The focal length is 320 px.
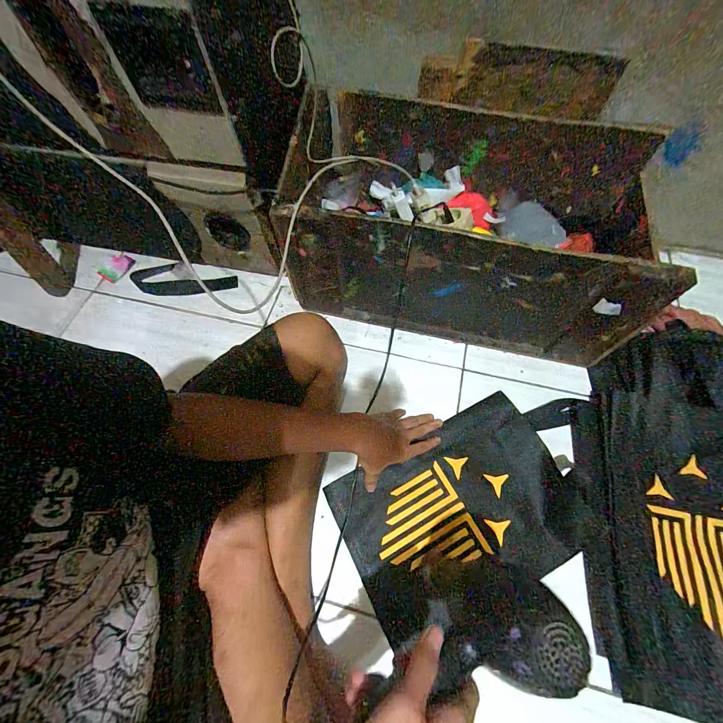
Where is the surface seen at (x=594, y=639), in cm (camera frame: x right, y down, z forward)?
(31.5, 37.4, 43.3)

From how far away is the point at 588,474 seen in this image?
508 mm

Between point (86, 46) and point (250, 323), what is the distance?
0.427 meters

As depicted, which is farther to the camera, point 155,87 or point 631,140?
point 631,140

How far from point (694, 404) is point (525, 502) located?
0.320m

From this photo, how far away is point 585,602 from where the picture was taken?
444mm

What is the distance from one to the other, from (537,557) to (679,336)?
0.443 m

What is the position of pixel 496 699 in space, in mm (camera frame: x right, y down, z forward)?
(172, 433, 410)

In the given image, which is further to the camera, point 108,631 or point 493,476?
point 493,476

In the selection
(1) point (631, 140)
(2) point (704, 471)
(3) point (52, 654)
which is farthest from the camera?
(1) point (631, 140)

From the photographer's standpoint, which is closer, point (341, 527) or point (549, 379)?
point (341, 527)

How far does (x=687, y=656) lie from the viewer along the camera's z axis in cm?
40.6

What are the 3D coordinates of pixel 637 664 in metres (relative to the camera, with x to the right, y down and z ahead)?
(0.355, 0.390, 0.413)

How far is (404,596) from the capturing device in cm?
43.9

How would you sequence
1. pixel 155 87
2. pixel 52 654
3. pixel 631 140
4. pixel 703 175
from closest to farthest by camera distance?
pixel 52 654
pixel 155 87
pixel 631 140
pixel 703 175

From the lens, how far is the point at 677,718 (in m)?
0.393

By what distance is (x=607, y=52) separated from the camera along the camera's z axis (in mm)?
489

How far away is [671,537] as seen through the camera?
46.0cm

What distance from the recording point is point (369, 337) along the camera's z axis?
25.23 inches

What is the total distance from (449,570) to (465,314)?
40.3 centimetres

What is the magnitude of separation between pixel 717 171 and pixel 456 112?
0.497 m

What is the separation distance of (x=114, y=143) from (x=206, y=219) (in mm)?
165

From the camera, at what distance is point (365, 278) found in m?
0.561
